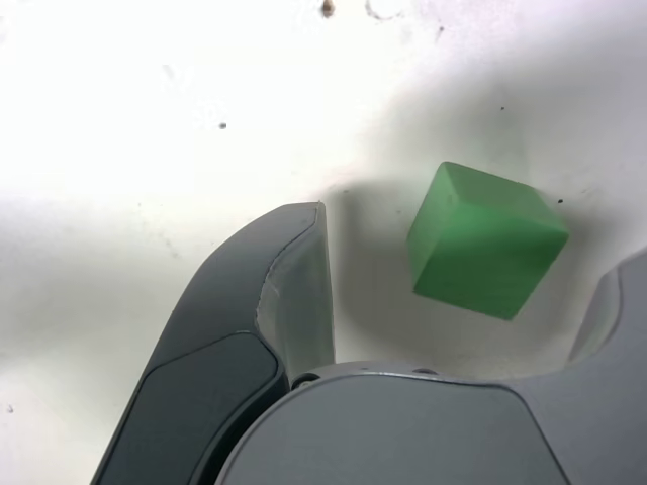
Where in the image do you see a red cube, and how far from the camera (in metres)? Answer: This photo doesn't show any red cube.
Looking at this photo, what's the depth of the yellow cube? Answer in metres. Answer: This image doesn't seem to have a yellow cube in it.
Report the depth value at the green cube. Answer in metres. Answer: The z-distance from the camera to the green cube is 0.130 m.
